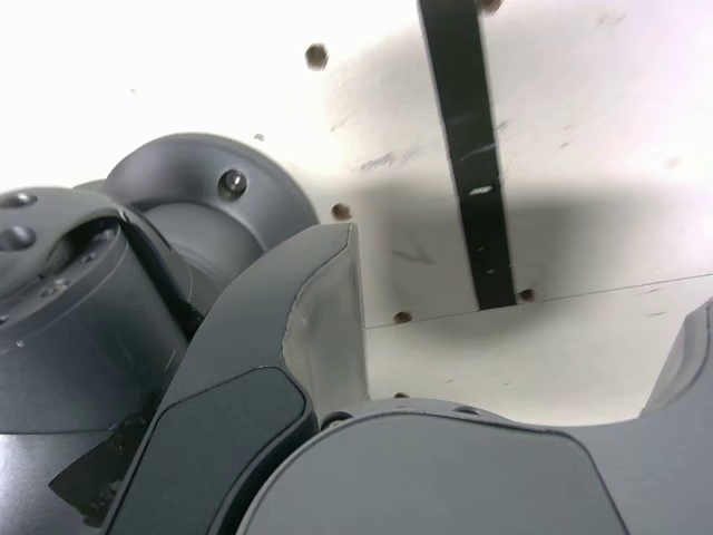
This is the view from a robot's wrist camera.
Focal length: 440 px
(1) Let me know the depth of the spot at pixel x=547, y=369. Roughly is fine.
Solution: 0.25 metres
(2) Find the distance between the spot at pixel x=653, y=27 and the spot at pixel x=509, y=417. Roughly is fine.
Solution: 0.22 metres
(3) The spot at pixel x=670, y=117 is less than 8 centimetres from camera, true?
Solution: No
